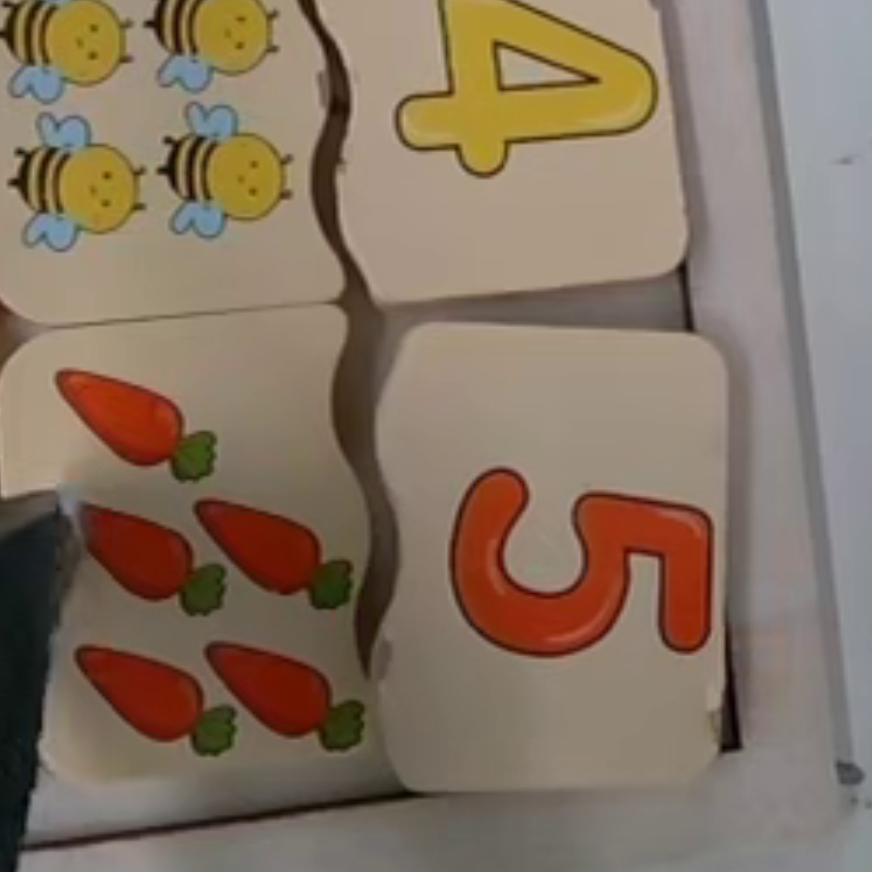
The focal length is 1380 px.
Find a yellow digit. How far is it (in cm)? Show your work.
Location: (485, 117)
Endpoints: (497, 172), (560, 23)
Span in the image = √((560 - 497)² + (172 - 23)²) = 162 px
True span ≈ 1.3 cm
Depth = focal length · true span / span in the image = 1380 · 1.3 / 162 = 11.1 cm
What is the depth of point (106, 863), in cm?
11.2
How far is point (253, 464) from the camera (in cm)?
11.0
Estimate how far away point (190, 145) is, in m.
0.110
